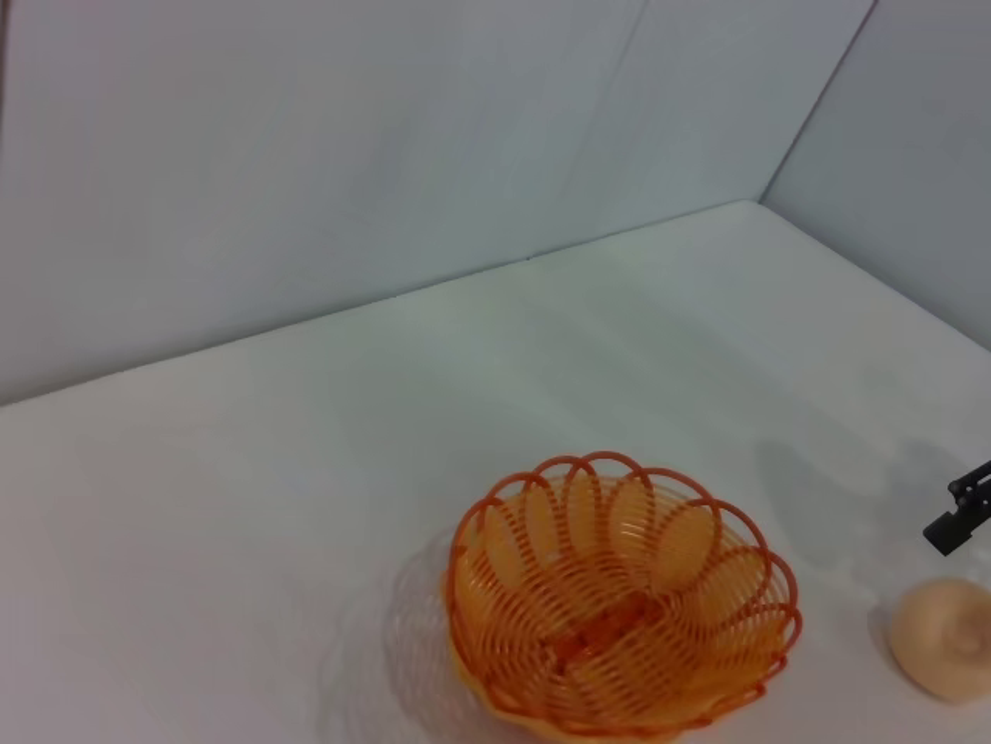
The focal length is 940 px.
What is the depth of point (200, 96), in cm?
39.2
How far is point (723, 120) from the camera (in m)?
0.767
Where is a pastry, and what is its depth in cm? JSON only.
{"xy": [945, 637], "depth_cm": 47.6}
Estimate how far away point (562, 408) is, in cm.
57.1
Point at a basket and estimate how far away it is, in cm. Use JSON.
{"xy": [620, 613], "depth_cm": 45.0}
